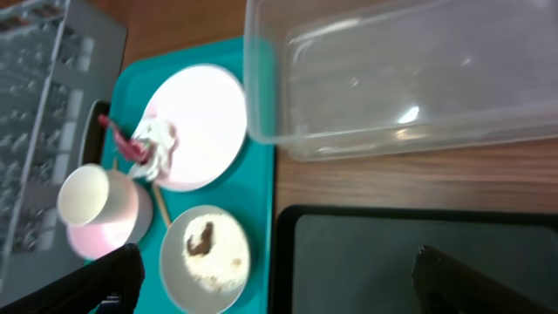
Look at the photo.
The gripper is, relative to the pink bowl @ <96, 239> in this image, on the right.
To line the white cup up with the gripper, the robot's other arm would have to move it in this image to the right.
